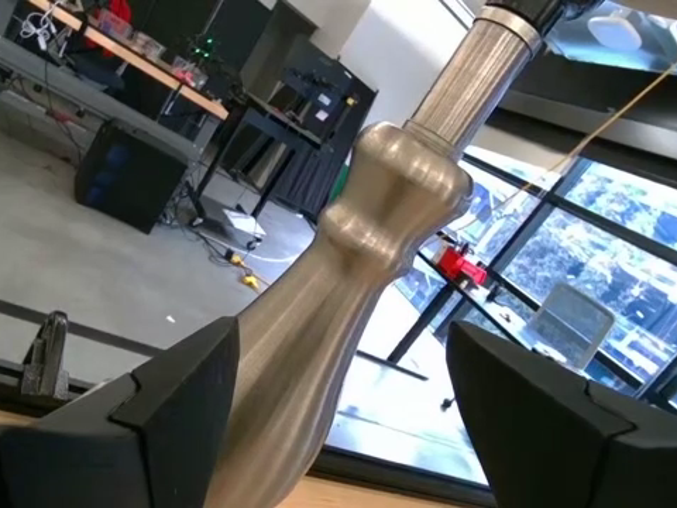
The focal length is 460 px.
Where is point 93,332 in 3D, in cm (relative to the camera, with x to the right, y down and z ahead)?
(-91.3, 29.2, 162.1)

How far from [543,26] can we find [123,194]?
2650mm

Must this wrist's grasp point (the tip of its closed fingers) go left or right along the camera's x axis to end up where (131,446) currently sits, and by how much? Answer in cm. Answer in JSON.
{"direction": "left", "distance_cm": 2.6}

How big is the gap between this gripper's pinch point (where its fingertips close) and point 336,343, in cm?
3.6

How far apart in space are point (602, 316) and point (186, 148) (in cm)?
258.7

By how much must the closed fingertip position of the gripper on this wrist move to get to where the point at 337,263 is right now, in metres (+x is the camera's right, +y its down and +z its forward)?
(-0.001, -0.017, 0.031)

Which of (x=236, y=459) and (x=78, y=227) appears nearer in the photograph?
(x=236, y=459)

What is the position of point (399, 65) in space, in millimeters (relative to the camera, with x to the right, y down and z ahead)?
(638, -1997, 4923)

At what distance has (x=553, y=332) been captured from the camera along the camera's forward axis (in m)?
2.920

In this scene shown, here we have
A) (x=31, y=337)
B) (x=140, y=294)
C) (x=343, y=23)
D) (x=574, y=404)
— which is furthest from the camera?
(x=343, y=23)

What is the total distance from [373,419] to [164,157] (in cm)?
179.8

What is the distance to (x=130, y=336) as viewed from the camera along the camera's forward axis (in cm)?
173.2

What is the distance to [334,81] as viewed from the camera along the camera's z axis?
3178mm

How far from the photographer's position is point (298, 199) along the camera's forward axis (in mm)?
4995

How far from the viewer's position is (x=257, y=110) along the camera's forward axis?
10.009 ft

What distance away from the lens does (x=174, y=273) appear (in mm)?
2377

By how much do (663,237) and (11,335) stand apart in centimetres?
406.4

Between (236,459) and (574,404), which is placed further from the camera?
(236,459)

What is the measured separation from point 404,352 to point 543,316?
3.013ft

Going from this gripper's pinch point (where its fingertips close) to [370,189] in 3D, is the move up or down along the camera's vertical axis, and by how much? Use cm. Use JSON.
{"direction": "up", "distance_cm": 3.9}

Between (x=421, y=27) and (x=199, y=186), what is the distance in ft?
10.045

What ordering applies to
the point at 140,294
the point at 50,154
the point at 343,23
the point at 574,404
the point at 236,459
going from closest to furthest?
the point at 574,404 → the point at 236,459 → the point at 140,294 → the point at 50,154 → the point at 343,23

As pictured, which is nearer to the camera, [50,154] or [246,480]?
[246,480]

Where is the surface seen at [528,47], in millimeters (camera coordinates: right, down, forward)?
(52, -57, 130)

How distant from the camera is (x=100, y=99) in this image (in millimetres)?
2337

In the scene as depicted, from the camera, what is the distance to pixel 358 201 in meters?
0.135

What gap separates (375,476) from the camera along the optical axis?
0.410 m
